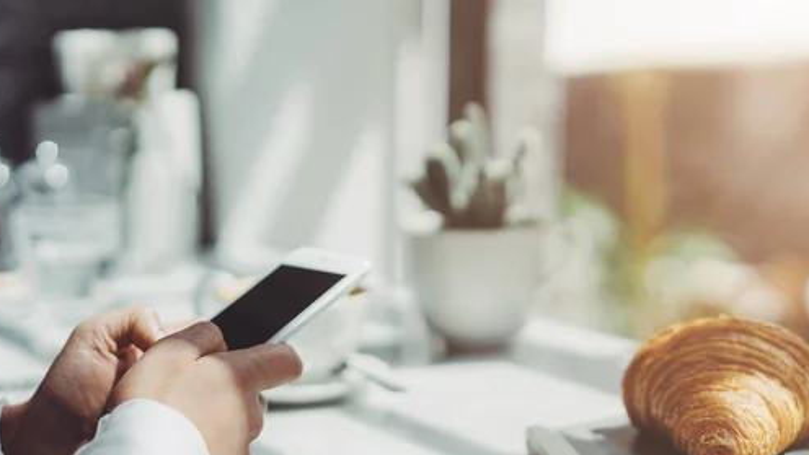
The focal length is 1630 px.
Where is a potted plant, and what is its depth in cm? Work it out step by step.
Pixel: (475, 235)
Endpoints: (475, 105), (475, 346)
Size in pixels = 346 - 105 = 241 px
Actual size ≈ 17.1 cm
Depth = focal length · actual size / size in pixels = 1630 · 17.1 / 241 = 115.7 cm
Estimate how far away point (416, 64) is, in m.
1.504
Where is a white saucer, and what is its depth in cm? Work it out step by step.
Pixel: (313, 392)
Endpoints: (266, 400), (361, 384)
Size in pixels = √((361 - 266)² + (400 - 384)²) = 96 px
Actual size ≈ 6.0 cm
Depth = focal length · actual size / size in pixels = 1630 · 6.0 / 96 = 101.9 cm
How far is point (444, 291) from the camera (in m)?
1.160
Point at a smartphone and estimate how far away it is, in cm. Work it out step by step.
Pixel: (289, 297)
Endpoints: (224, 335), (361, 258)
Size in pixels = √((361 - 224)² + (335 - 258)²) = 157 px
Actual size ≈ 8.6 cm
Depth = focal length · actual size / size in pixels = 1630 · 8.6 / 157 = 89.3 cm
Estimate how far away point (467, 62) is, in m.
1.512
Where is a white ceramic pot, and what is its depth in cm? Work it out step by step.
Pixel: (477, 281)
Endpoints: (416, 292), (542, 268)
Size in pixels = √((542 - 416)² + (292 - 268)²) = 128 px
Actual size ≈ 9.1 cm
Depth = focal length · actual size / size in pixels = 1630 · 9.1 / 128 = 115.9 cm
